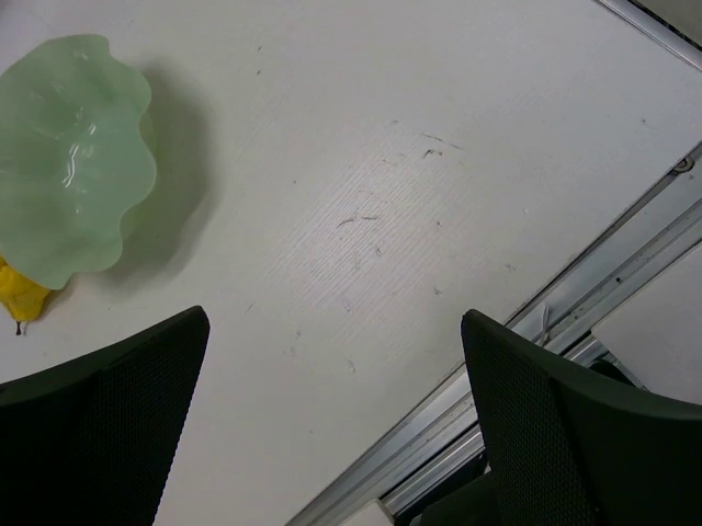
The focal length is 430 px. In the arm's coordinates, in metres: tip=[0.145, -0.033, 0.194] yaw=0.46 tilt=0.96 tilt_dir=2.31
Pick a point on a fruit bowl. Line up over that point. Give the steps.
Fruit bowl: at (77, 159)
Going straight down, the gripper lands at: (431, 297)
Error right in the image ≈ -0.370 m
Error up in the image ≈ 0.134 m
Image right, in the arm's axes = (cos(yaw), sin(yaw)) = (cos(0.46), sin(0.46)) = (0.896, 0.444)
Image up, in the arm's axes = (-sin(yaw), cos(yaw)) = (-0.444, 0.896)
Move = error right · image right + error up · image up = -0.370 · (0.896, 0.444) + 0.134 · (-0.444, 0.896) = (-0.391, -0.044) m
New position = tip + move = (0.145, -0.033) + (-0.391, -0.044) = (-0.246, -0.077) m
Distance to move = √((-0.391)² + (-0.044)²) = 0.393 m
Already lined up (within 0.02 m)? 0.393 ≥ 0.02, so no
